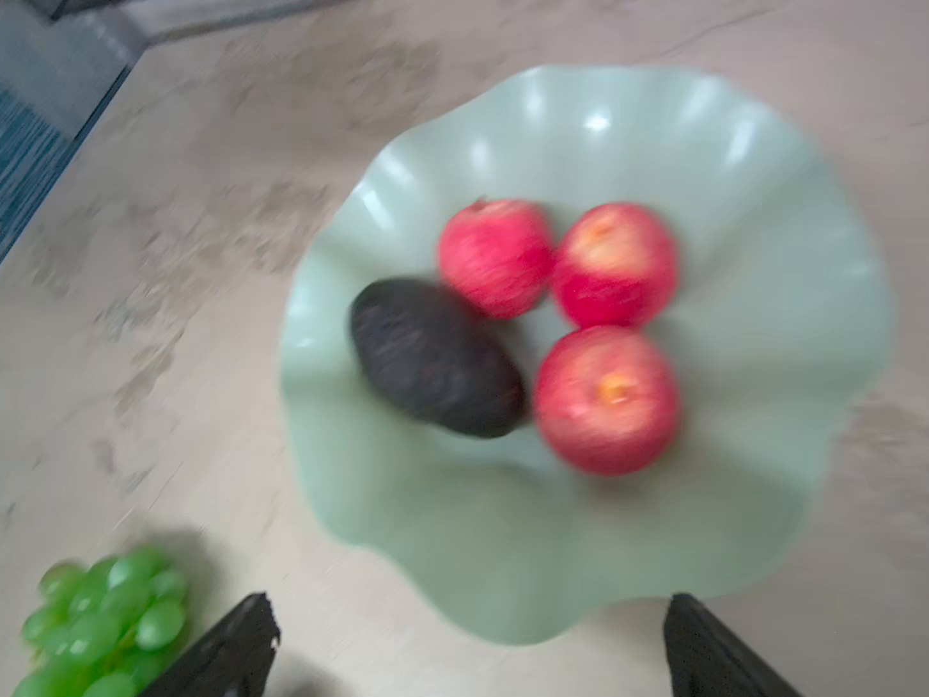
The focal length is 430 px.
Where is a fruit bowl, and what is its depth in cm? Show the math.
Location: (524, 542)
Edge pixels: (414, 583), (763, 105)
Apparent size = √((763 − 414)² + (583 − 105)²) = 592 px
True size ≈ 20.7 cm
Distance = focal length × true size ÷ apparent size = 430 × 20.7 ÷ 592 = 15.0 cm
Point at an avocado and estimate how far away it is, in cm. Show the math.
Location: (435, 363)
Edge pixels: (363, 289), (507, 433)
Apparent size = √((507 − 363)² + (433 − 289)²) = 204 px
True size ≈ 8.7 cm
Distance = focal length × true size ÷ apparent size = 430 × 8.7 ÷ 204 = 18.3 cm
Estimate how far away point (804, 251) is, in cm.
14.8
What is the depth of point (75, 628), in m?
0.187
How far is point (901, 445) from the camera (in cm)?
16.4
